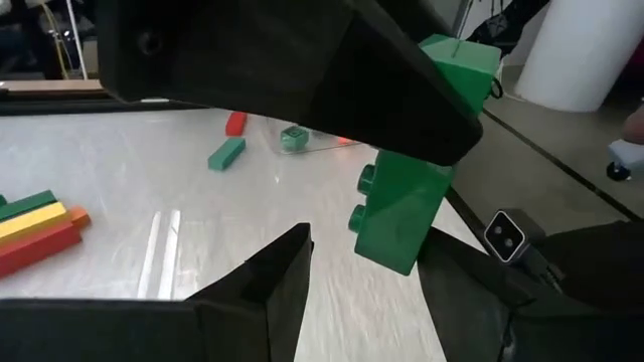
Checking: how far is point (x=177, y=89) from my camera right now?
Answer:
80 millimetres
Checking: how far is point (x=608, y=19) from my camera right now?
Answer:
2203 millimetres
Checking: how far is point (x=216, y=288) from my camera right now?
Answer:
64 millimetres
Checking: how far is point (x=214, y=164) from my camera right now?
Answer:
455 millimetres
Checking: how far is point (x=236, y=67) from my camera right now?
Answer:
76 millimetres
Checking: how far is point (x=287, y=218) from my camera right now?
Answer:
396 millimetres
